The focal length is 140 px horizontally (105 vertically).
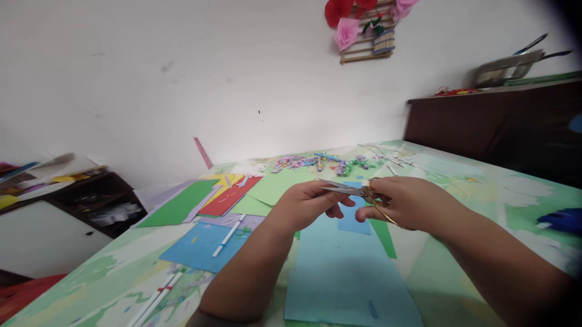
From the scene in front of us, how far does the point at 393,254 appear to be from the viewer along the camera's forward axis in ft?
0.870

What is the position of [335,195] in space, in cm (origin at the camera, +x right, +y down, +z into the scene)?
(4.9, 4.8, 16.5)

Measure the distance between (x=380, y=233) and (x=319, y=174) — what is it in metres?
0.336

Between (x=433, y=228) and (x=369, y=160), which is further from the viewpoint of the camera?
(x=369, y=160)

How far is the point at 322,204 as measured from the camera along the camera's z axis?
161mm

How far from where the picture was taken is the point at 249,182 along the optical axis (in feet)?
2.071

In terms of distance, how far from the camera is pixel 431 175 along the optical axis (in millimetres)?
485

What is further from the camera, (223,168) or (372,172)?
(223,168)

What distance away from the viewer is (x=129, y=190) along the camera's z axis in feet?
4.029

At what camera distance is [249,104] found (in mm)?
767

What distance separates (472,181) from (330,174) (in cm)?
42.0

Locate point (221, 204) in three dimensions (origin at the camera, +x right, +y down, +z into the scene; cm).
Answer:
(-25.1, 18.6, 50.2)

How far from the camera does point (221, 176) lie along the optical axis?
2.468ft

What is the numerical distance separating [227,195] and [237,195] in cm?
4.9

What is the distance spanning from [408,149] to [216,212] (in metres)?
0.905

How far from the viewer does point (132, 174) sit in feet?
3.694

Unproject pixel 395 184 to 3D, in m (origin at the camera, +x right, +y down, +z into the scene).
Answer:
(0.122, 0.032, 0.169)

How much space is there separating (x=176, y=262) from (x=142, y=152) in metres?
1.083

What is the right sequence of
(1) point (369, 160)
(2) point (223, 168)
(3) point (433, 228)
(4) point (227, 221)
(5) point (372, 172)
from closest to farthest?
1. (3) point (433, 228)
2. (4) point (227, 221)
3. (5) point (372, 172)
4. (1) point (369, 160)
5. (2) point (223, 168)

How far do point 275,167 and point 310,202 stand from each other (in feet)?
1.922

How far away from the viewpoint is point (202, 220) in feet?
1.453

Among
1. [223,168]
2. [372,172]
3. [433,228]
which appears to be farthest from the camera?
[223,168]

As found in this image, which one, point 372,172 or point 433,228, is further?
point 372,172
